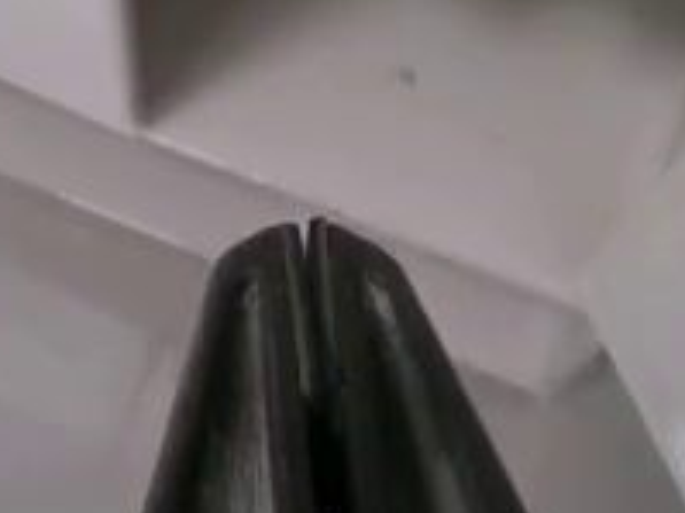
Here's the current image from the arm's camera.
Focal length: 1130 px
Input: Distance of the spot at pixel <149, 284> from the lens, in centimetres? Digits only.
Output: 70.9
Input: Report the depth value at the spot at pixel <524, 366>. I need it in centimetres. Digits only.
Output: 70.9
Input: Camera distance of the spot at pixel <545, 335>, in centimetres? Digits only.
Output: 71.5
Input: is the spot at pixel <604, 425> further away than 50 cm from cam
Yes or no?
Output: yes
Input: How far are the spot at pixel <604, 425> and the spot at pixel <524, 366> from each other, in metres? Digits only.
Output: 0.060
